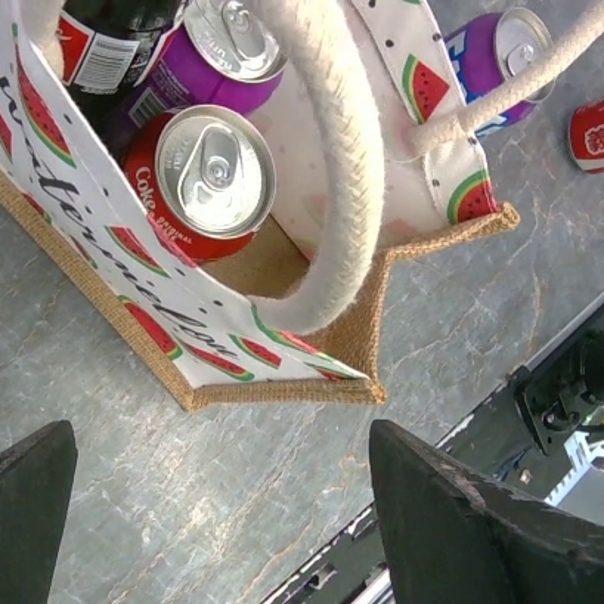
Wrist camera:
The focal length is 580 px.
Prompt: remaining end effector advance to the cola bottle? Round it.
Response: About 11 cm.

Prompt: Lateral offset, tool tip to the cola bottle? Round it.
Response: 3 cm left.

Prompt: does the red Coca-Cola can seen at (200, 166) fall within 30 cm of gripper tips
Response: Yes.

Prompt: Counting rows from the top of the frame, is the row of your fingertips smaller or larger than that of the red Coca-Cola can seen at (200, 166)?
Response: Larger.

